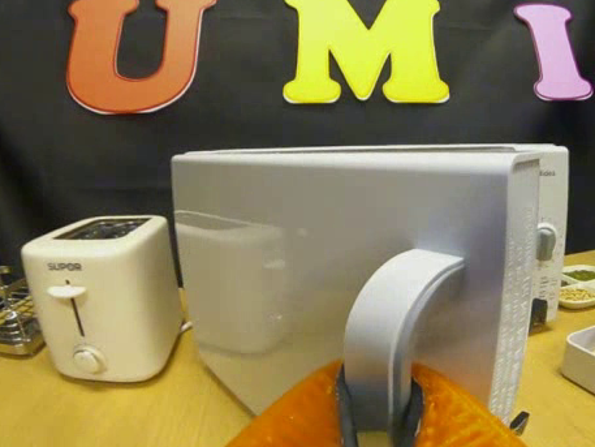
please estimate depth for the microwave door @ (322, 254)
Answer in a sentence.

The microwave door @ (322, 254) appears at a camera distance of 6.5 inches.

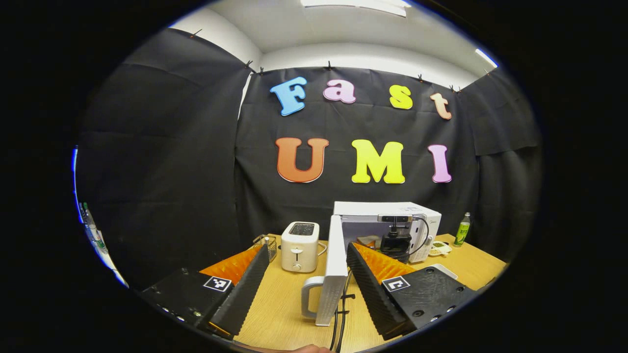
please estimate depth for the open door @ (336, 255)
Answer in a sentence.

The open door @ (336, 255) appears at a camera distance of 8.6 inches.

